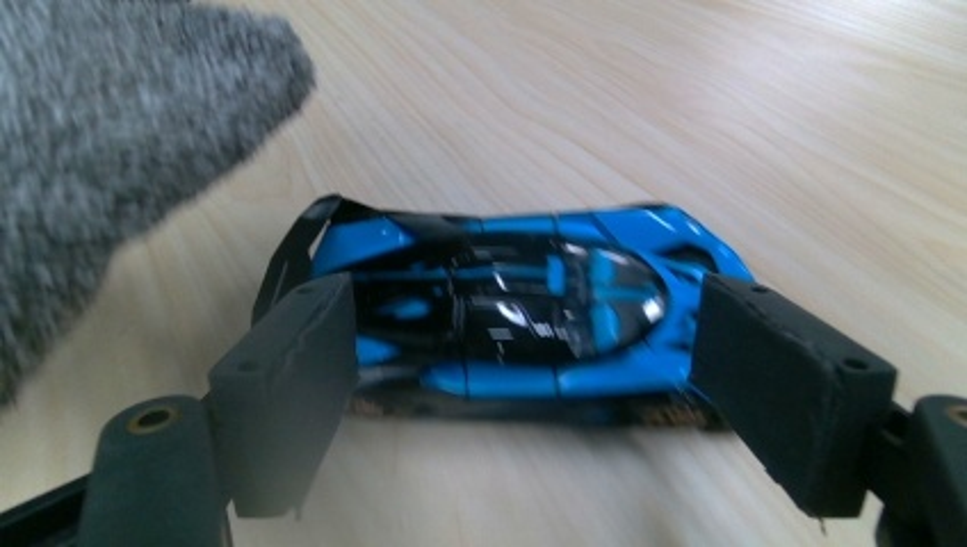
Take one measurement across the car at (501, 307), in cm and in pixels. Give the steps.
Real span: about 5.9 cm
Edges: (498, 419), (505, 218)
Apparent span = sqrt((505 - 498)^2 + (419 - 218)^2) = 201 px
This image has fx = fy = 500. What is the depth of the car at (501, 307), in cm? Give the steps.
Depth = focal length * real span / apparent span = 500 * 5.9 / 201 = 14.7 cm
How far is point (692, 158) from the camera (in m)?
0.199
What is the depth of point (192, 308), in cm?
19.3
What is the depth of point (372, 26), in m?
0.292
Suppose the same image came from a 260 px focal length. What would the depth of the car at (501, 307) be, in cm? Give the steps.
Depth = focal length * real span / apparent span = 260 * 5.9 / 201 = 7.6 cm
